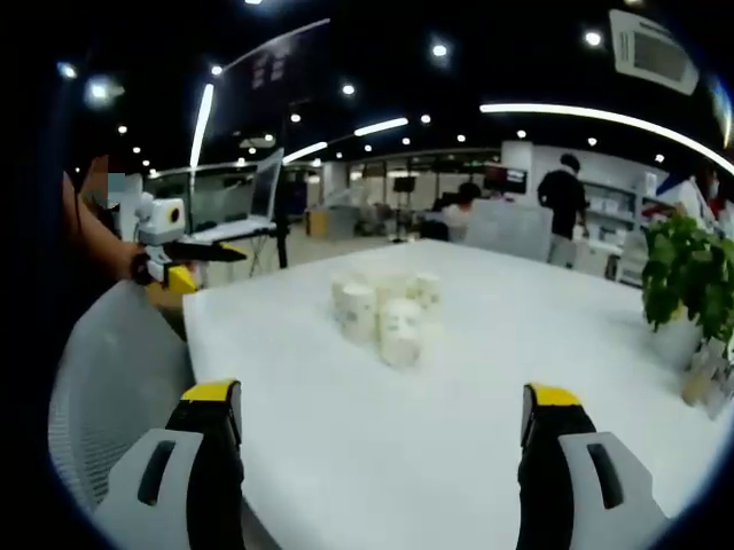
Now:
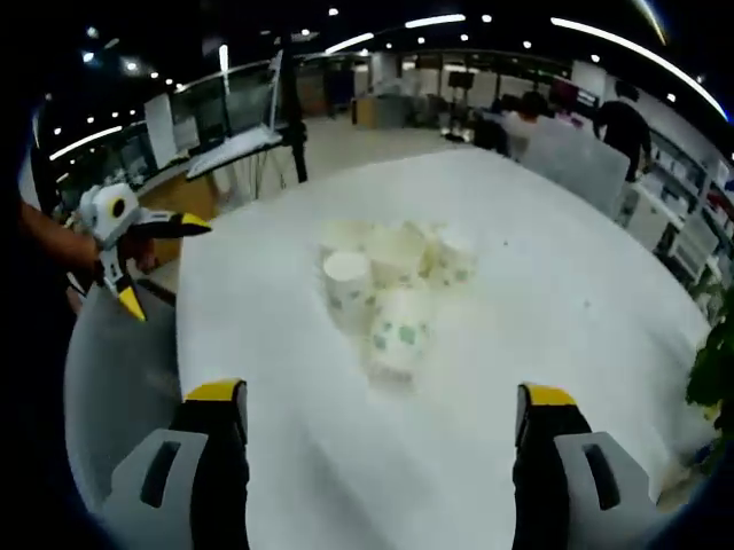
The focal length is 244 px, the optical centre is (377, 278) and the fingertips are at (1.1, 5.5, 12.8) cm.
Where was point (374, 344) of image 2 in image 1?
[388, 330]
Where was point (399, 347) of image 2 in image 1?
[409, 328]
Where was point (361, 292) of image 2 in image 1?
[370, 306]
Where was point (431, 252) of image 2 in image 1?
[411, 287]
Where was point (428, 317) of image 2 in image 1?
[419, 322]
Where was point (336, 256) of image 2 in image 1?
[347, 286]
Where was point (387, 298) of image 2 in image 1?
[390, 305]
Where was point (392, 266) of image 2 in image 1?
[389, 289]
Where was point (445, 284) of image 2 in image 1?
[423, 308]
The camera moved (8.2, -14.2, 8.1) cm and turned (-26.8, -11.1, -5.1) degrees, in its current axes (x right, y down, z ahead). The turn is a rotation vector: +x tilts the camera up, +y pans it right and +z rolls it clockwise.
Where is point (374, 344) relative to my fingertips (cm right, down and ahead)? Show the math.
Match in image 1: (388, 330)
Lens distortion: small
Corrected for the turn = (388, 330) rotated by (26.8, 11.1, 5.1) degrees = (438, 216)
Shift in y = 216 - 344 = -128 px
Pixels from centre = 216 - 278 = -62 px
Depth = (focal length * move down - pixels from centre * move ahead) / shift = (244 * (-14.2) - (-62) * 8.1) / (-128) = (-3464.8 - (-502.2)) / (-128) = -2962.6 / (-128) = 23.1 cm
Right of the camera ≈ -0.3 cm
Down from the camera ≈ 6.4 cm
From the fingertips = (right, down, depth) - fingertips = (-0.3, 6.4, 23.1) - (1.1, 5.5, 12.8) = (-1.4, 0.9, 10.3) cm
Between the fingers? no
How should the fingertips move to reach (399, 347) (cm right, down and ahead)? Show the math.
Match in image 1: (409, 328)
Lens distortion: small
Corrected for the turn = (409, 328) rotated by (26.8, 11.1, 5.1) degrees = (461, 216)
Shift in y = 216 - 347 = -131 px
Pixels from centre = 216 - 278 = -62 px
Depth = (focal length * move down - pixels from centre * move ahead) / shift = (244 * (-14.2) - (-62) * 8.1) / (-131) = (-3464.8 - (-502.2)) / (-131) = -2962.6 / (-131) = 22.6 cm
Right of the camera ≈ 2.1 cm
Down from the camera ≈ 6.6 cm
From the fingertips = (right, down, depth) - fingertips = (2.1, 6.6, 22.6) - (1.1, 5.5, 12.8) = (1.0, 1.1, 9.8) cm
Between the fingers? no
